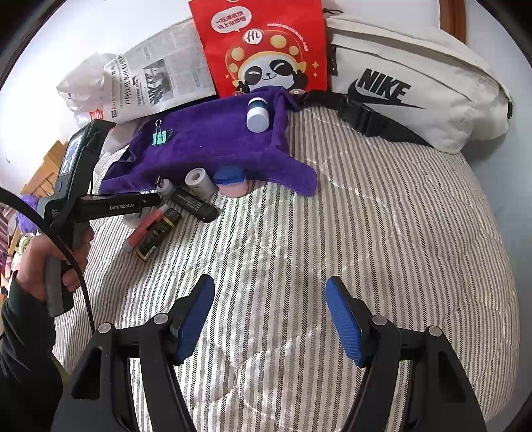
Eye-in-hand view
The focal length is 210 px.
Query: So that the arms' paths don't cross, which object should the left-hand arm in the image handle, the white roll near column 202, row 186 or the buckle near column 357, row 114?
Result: The white roll.
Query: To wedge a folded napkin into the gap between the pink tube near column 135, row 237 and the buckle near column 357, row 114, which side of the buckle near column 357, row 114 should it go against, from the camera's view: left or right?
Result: Left.
